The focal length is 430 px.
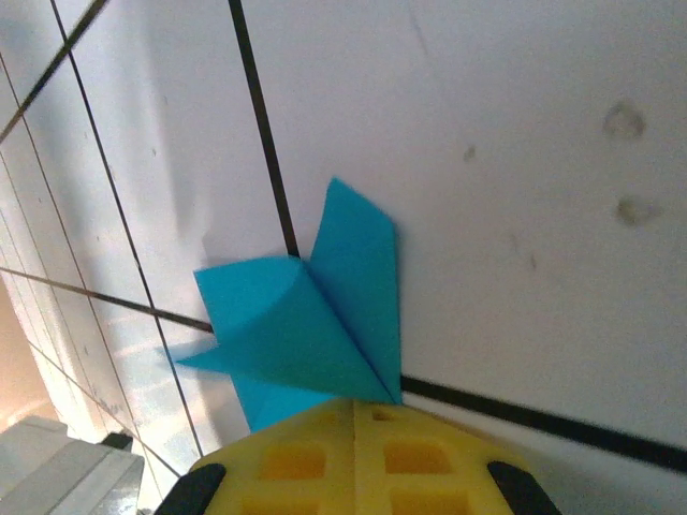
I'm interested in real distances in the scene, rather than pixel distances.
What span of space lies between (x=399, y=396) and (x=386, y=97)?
2.13 inches

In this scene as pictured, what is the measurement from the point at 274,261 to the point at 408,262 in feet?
0.125

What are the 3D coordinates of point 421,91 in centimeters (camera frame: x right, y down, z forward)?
(1.1, -2.4, 6.0)

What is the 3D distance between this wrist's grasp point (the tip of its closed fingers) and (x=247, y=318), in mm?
39

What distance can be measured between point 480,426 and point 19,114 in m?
0.265

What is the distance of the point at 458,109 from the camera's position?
0.189ft

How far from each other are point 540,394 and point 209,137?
8.8cm

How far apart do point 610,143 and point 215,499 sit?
6.6 centimetres

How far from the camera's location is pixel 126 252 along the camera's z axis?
0.171 m

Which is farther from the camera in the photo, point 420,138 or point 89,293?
point 89,293

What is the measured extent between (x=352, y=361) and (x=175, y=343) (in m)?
0.107

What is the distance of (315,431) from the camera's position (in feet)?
0.241

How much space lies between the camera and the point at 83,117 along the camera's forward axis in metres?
0.157

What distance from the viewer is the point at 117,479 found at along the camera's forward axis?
0.121 metres

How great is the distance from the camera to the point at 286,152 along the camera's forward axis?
0.085 metres

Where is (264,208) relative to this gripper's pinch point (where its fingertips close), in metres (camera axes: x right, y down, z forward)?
(-0.020, -0.046, 0.002)

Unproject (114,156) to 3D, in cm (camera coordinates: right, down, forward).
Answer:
(-8.0, -3.7, 14.8)

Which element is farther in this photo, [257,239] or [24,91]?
[24,91]

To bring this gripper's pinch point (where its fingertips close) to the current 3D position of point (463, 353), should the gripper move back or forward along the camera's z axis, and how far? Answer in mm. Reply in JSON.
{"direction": "back", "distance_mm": 23}

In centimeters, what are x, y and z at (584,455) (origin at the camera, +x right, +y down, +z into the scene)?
(3.5, 2.8, 6.1)

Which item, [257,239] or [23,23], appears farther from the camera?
[23,23]

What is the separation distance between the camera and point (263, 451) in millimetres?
69

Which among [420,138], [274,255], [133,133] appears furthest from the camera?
[133,133]

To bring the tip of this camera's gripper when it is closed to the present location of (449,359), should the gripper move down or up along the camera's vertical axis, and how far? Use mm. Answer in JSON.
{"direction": "up", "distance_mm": 18}

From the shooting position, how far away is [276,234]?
95mm

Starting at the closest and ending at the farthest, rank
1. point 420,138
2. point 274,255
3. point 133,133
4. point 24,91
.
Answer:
point 420,138, point 274,255, point 133,133, point 24,91

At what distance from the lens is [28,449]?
0.133m
